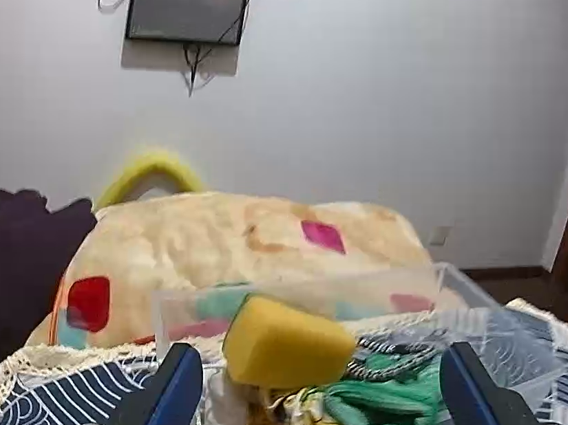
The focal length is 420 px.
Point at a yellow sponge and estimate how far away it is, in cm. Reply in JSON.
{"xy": [274, 344], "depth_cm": 19.5}
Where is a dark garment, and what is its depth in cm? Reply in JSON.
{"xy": [18, 252], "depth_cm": 57.3}
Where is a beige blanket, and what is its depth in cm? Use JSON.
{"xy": [178, 242], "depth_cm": 70.1}
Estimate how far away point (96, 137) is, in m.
1.329
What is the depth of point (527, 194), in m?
2.118
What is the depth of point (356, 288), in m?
0.353
